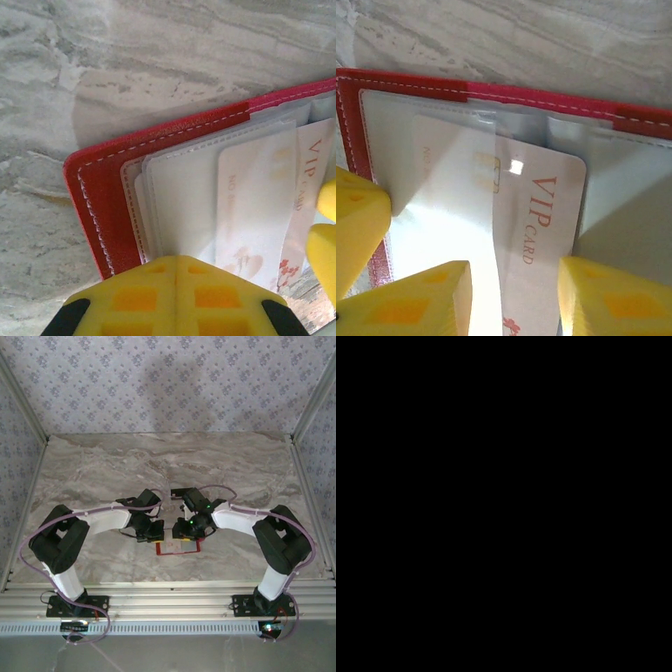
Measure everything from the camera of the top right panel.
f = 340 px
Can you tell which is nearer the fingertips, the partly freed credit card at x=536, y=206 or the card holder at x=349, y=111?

the partly freed credit card

